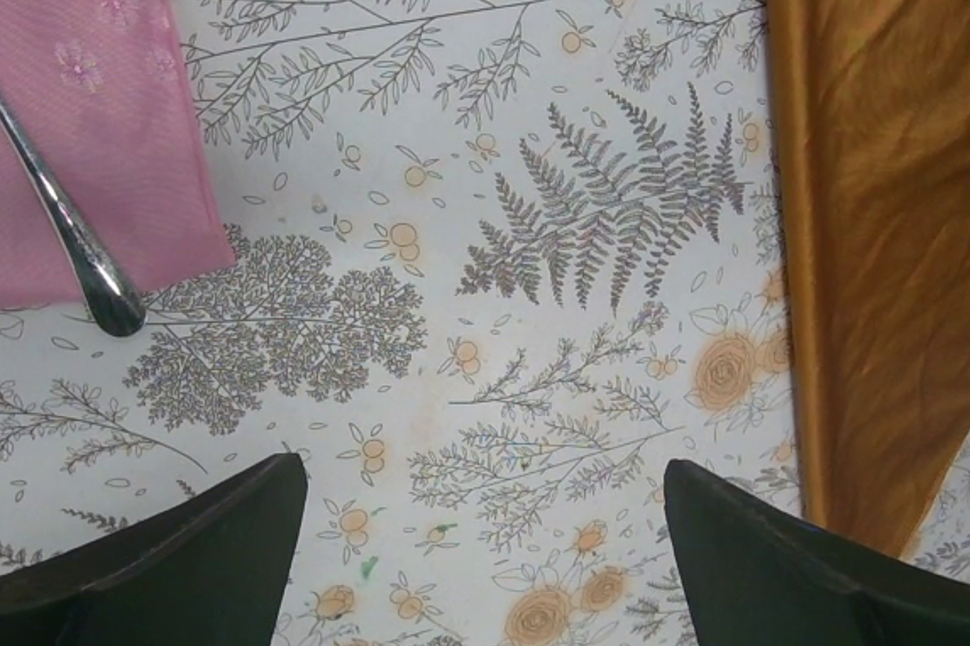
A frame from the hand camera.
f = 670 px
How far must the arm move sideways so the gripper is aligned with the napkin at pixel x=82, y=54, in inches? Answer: 5.2 in left
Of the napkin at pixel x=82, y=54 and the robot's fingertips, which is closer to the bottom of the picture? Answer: the robot's fingertips
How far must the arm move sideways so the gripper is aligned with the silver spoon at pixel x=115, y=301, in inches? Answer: 5.3 in left
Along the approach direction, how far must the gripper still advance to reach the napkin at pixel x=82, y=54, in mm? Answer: 138 mm
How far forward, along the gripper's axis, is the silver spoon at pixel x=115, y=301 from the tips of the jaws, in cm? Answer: 9.7 cm
